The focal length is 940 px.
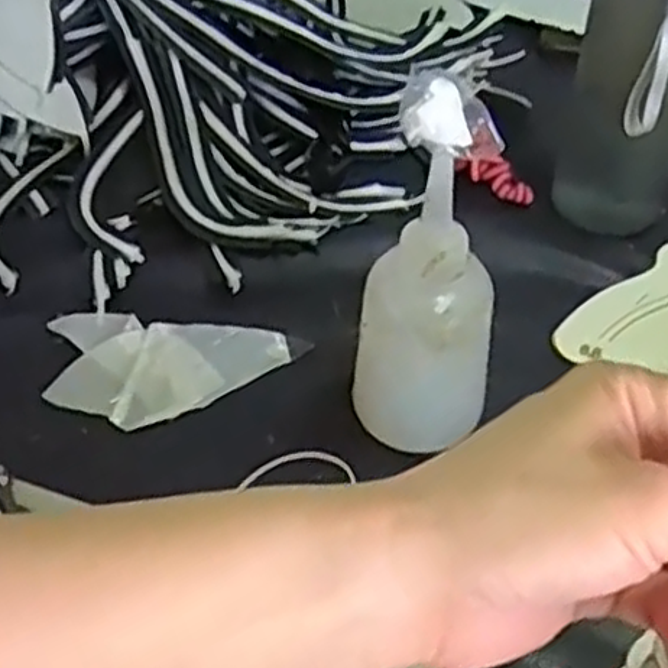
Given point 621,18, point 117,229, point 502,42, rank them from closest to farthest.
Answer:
point 621,18, point 117,229, point 502,42

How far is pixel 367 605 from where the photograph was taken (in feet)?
0.745

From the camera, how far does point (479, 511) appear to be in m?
0.223

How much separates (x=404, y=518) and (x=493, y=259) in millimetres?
344

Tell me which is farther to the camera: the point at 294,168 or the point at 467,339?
the point at 294,168

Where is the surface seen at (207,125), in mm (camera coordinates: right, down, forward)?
(-82, -136, 606)

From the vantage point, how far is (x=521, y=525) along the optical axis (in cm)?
22.0

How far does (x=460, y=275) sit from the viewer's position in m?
0.399

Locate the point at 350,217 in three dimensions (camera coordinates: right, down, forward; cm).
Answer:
(1.0, -7.0, 56.3)

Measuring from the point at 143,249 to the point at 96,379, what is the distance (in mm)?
91

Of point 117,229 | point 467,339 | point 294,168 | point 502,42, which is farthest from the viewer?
point 502,42

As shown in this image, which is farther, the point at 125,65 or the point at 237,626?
the point at 125,65

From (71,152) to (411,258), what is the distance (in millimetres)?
309

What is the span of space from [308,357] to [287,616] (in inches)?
11.12

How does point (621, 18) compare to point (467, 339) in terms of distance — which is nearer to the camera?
point (467, 339)

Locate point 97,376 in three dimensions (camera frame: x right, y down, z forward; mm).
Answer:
(-123, 22, 493)

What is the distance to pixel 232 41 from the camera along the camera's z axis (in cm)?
64.8

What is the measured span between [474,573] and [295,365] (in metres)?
0.288

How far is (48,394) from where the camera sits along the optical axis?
48.6cm

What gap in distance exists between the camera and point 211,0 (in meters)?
0.650

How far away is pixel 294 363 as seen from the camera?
50.3 cm

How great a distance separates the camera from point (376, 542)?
22.4 centimetres

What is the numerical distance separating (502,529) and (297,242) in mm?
348
